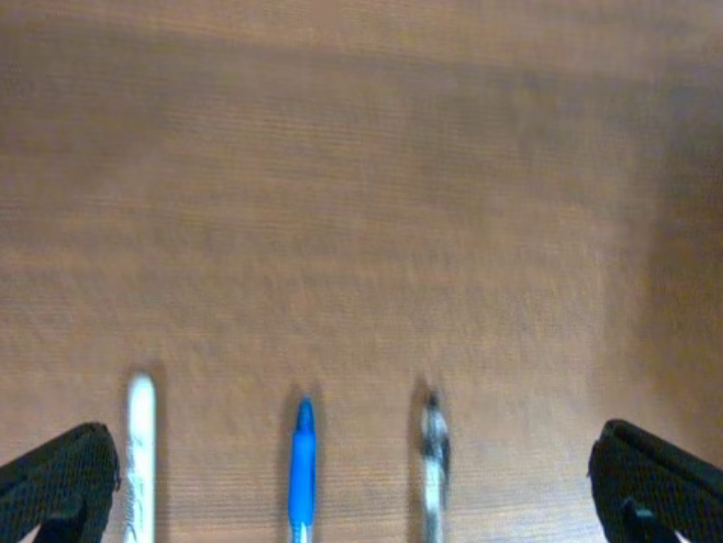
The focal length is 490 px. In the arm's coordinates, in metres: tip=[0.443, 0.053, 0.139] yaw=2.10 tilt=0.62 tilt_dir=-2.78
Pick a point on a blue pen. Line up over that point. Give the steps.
Blue pen: pixel (305, 440)
Going straight down, the gripper lands at: (323, 387)
Error right in the picture ≈ -0.008 m
Error up in the picture ≈ -0.023 m
Picture right, in the arm's axes = (cos(yaw), sin(yaw)) = (cos(2.10), sin(2.10)) = (-0.505, 0.863)
Picture up, in the arm's axes = (-sin(yaw), cos(yaw)) = (-0.863, -0.505)
Move = error right × picture right + error up × picture up = -0.008 × (-0.505, 0.863) + (-0.023) × (-0.863, -0.505) = (0.024, 0.005) m
Target = tip + move = (0.443, 0.053) + (0.024, 0.005) = (0.467, 0.058) m
Length of the move = √(0.024² + 0.005²) = 0.025 m
Already lined up (within 0.02 m)? 0.025 ≥ 0.02, so no
